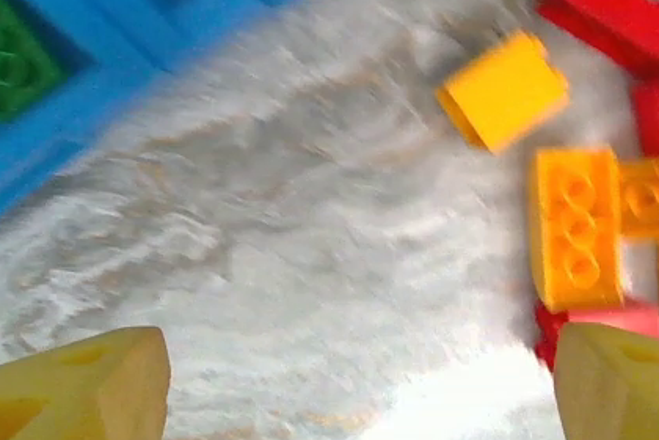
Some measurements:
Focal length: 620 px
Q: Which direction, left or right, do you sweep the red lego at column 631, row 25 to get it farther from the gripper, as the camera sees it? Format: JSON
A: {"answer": "right"}
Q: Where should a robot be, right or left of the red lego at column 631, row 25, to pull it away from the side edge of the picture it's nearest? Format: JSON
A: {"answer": "left"}
